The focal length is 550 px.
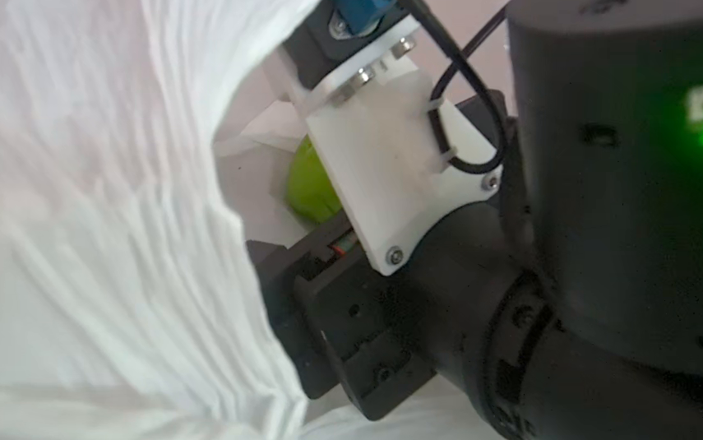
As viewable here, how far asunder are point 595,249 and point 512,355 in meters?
0.052

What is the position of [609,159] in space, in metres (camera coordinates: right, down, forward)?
(0.039, -0.008, 0.102)

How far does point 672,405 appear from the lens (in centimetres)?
13.1

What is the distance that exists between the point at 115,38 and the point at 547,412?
0.421ft

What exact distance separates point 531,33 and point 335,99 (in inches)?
3.19

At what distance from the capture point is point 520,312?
160 mm

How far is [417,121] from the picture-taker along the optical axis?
18.8 centimetres

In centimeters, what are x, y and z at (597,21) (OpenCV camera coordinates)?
(3.5, -2.7, 9.7)

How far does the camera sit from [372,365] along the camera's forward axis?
0.200 meters

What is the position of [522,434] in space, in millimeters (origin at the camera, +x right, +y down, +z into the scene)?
(44, 55, 162)

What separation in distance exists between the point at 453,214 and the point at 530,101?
8.4 cm

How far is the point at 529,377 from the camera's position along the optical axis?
155mm

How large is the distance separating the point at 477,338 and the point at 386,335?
1.70 inches

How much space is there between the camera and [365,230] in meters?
0.180

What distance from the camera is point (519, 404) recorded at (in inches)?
6.21

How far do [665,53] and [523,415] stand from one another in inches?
3.79

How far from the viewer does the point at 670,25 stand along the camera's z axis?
0.295ft

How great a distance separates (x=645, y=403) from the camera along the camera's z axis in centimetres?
13.4
